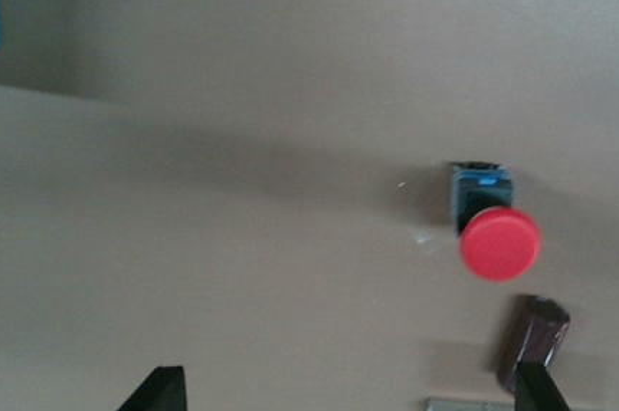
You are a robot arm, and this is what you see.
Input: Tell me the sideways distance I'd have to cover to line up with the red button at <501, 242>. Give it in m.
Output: Right by 0.064m
